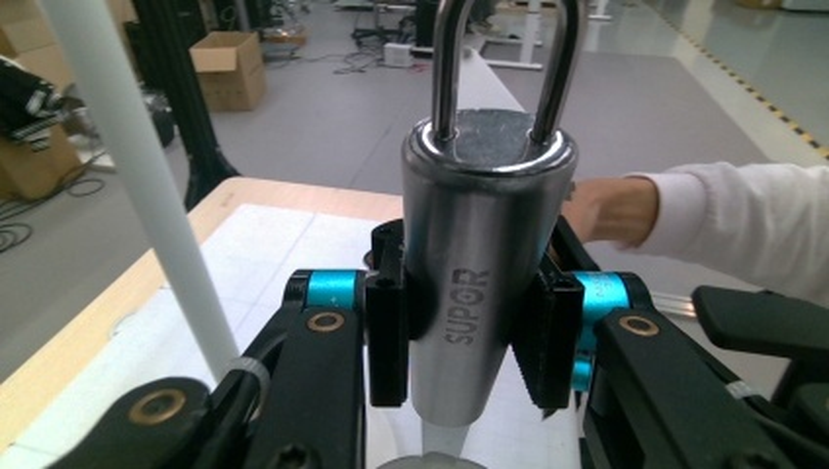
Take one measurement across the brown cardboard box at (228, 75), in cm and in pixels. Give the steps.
Real size ~ 47.3 cm
Endpoints: (222, 32), (234, 110)
Apparent size = sqrt((234 - 222)**2 + (110 - 32)**2) = 79 px
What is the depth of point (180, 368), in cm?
44.6
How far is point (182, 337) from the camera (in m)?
0.48
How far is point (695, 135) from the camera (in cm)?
219.0
